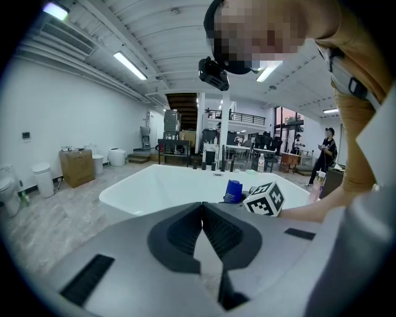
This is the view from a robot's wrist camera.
the tub near 166,185 depth value = 1.0m
the bottle near 233,190 depth value = 0.3m
camera depth of the surface at 150,130 = 4.4m
the surface at 155,159 depth estimate = 3.2m
more remote of the surface at 191,71 and the surface at 132,147 = The surface at 132,147
the surface at 279,144 distance to camera = 3.3m
the surface at 138,113 z-depth = 3.4m
depth at the surface at 137,111 = 3.3m
